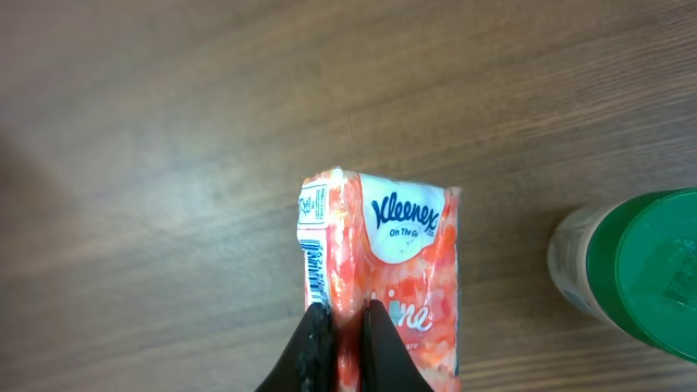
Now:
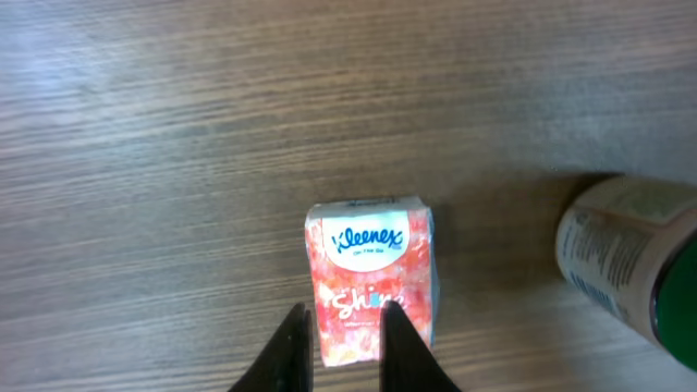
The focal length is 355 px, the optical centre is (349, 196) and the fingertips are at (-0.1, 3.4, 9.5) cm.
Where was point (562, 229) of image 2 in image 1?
[548, 253]
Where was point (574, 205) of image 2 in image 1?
[554, 233]
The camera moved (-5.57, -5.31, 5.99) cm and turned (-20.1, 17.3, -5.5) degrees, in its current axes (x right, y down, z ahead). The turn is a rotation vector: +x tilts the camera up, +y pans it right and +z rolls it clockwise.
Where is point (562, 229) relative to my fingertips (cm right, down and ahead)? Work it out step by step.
Same point in image 1: (548, 253)
Lens distortion: small
Corrected for the turn = (548, 253) rotated by (20.1, -17.3, 5.5) degrees = (424, 139)
Parallax in x = 424 − 562 = -138 px
Pixels from centre = 424 − 349 = 75 px
Depth = (focal length × move right − pixels from centre × move ahead) / parallax = (355 × (-5.57) − 75 × 5.99) / (-138) = (-1977.35 − 449.25) / (-138) = -2426.6 / (-138) = 17.6 cm
Right of the camera = (x − centre x) × depth / focal length = (562 − 349) × 17.6 / 355 = 10.6 cm
Down from the camera = (y − centre y) × depth / focal length = (229 − 196) × 17.6 / 355 = 1.6 cm
From the fingertips = (right, down, depth) − fingertips = (10.6, 1.6, 17.6) − (-0.1, 3.4, 9.5) = (10.7, -1.8, 8.1) cm
If I closed now, would that point be between the fingertips? no
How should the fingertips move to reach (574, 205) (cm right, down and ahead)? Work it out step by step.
Same point in image 1: (554, 233)
Lens distortion: small
Corrected for the turn = (554, 233) rotated by (20.1, -17.3, 5.5) degrees = (432, 122)
Parallax in x = 432 − 574 = -142 px
Pixels from centre = 432 − 349 = 83 px
Depth = (focal length × move right − pixels from centre × move ahead) / parallax = (355 × (-5.57) − 83 × 5.99) / (-142) = (-1977.35 − 497.17) / (-142) = -2474.52 / (-142) = 17.4 cm
Right of the camera = (x − centre x) × depth / focal length = (574 − 349) × 17.4 / 355 = 11.0 cm
Down from the camera = (y − centre y) × depth / focal length = (205 − 196) × 17.4 / 355 = 0.4 cm
From the fingertips = (right, down, depth) − fingertips = (11.0, 0.4, 17.4) − (-0.1, 3.4, 9.5) = (11.1, -3.0, 7.9) cm
If I closed now, would that point be between the fingertips? no
